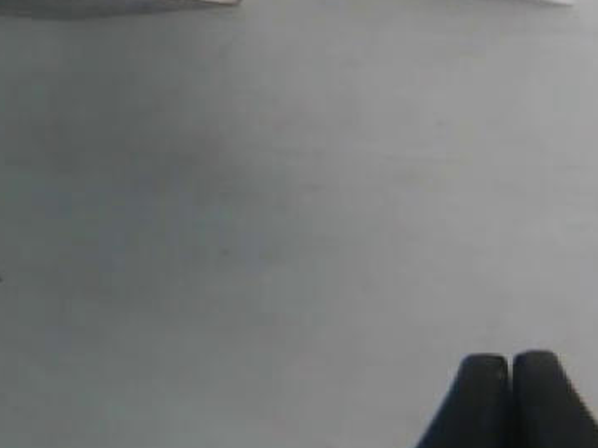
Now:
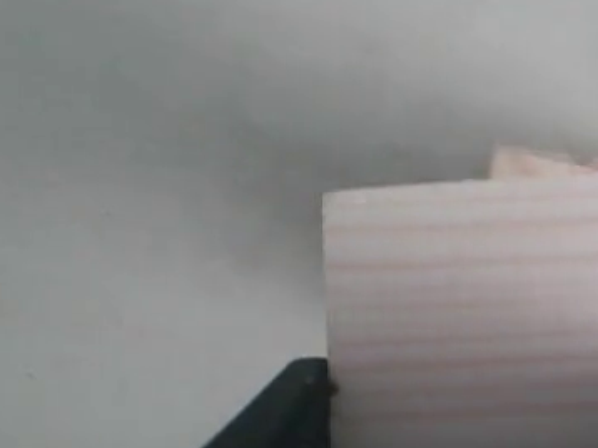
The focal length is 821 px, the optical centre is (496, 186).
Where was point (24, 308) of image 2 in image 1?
out of view
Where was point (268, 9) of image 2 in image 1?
out of view
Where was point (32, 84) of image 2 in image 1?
out of view
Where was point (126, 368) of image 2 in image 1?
out of view
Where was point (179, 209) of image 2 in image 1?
out of view
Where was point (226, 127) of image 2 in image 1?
out of view
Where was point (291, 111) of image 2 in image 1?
out of view
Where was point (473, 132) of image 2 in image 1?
out of view
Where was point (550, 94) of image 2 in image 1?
out of view
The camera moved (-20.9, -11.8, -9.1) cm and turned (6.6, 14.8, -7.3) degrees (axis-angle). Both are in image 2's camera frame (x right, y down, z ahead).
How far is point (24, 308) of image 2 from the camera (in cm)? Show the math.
Same point in image 1: out of view, so can't triangulate
Depth ≈ 37.0 cm
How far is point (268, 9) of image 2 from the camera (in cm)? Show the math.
Same point in image 1: out of view, so can't triangulate
Depth ≈ 35.6 cm
